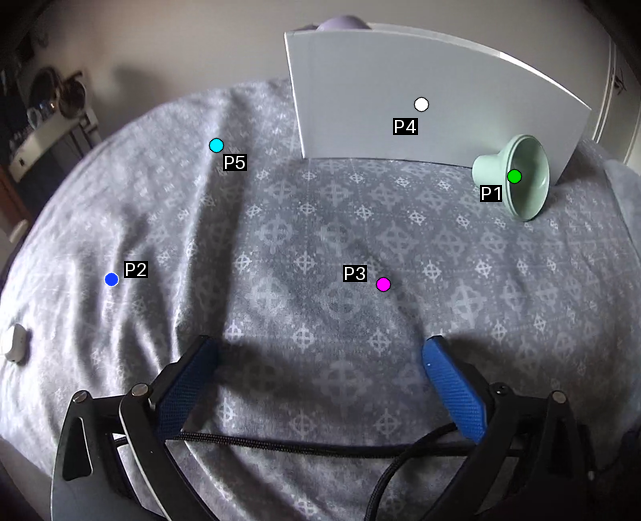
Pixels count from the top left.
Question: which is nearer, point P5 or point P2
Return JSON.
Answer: {"estimate": "point P2"}

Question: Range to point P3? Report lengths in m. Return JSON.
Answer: {"estimate_m": 0.119}

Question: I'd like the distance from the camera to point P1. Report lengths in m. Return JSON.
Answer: {"estimate_m": 0.143}

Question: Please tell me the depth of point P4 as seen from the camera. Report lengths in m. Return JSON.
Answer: {"estimate_m": 0.134}

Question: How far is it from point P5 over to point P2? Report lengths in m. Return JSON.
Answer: {"estimate_m": 0.149}

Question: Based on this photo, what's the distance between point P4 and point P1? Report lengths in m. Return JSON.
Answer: {"estimate_m": 0.096}

